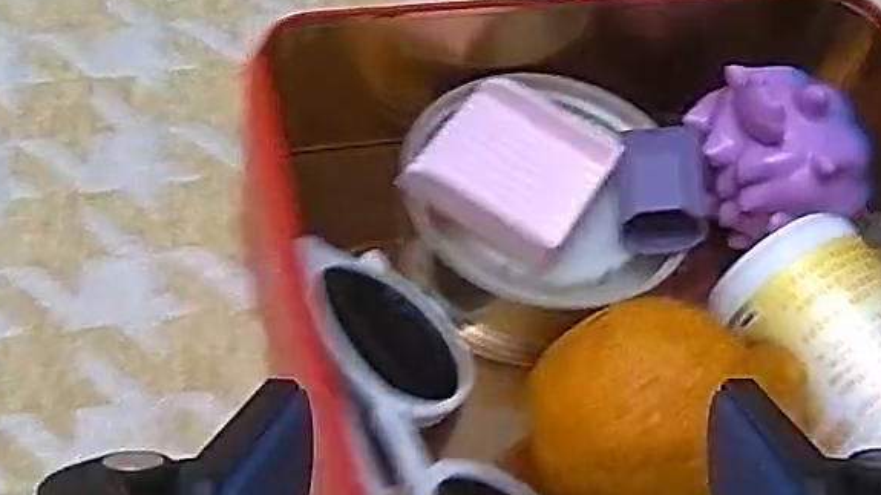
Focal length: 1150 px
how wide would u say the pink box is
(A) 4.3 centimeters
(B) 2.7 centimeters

A

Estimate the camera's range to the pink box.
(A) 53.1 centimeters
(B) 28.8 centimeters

B

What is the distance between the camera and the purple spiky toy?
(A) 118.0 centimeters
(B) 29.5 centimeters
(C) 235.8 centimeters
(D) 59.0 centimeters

B

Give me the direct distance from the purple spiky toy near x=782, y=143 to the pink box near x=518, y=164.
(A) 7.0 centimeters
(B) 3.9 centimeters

A

